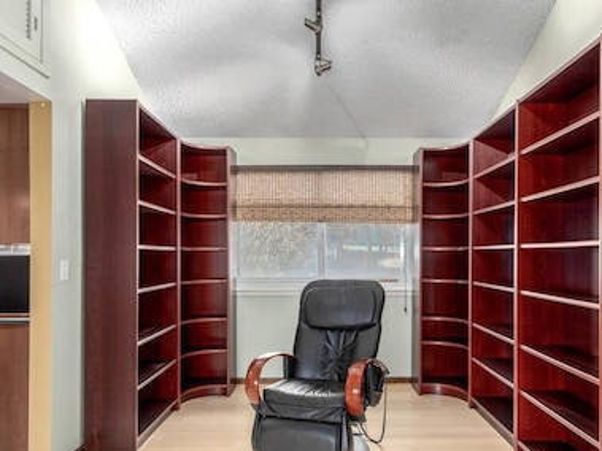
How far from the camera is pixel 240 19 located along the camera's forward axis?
3617 millimetres

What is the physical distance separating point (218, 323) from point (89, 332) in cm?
153

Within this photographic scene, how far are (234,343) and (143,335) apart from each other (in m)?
1.45

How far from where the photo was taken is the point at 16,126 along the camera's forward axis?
289 cm

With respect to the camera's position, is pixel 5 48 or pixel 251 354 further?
pixel 251 354

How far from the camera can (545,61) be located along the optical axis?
361 centimetres

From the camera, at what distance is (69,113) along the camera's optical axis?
294cm

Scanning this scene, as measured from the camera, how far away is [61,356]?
271cm

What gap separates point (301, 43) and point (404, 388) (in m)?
3.00

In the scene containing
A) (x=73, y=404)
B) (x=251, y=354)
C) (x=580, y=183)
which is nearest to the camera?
(x=580, y=183)

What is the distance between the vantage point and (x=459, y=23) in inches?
142

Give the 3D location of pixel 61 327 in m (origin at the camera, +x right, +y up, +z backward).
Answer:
(-1.30, -0.56, -2.72)

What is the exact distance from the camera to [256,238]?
4.83 metres

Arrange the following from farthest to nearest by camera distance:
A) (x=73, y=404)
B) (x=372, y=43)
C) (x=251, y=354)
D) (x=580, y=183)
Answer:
1. (x=251, y=354)
2. (x=372, y=43)
3. (x=73, y=404)
4. (x=580, y=183)

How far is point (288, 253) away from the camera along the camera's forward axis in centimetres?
480

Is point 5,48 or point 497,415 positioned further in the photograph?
point 497,415

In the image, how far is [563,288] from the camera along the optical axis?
115 inches

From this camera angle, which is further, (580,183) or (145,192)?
(145,192)

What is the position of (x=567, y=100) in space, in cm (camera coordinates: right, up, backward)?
(156, 72, -291)

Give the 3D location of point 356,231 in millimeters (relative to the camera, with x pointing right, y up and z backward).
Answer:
(540, -64, -4786)

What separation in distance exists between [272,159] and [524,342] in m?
2.77

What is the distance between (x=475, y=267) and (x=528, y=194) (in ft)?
3.11

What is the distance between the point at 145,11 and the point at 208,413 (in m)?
2.89
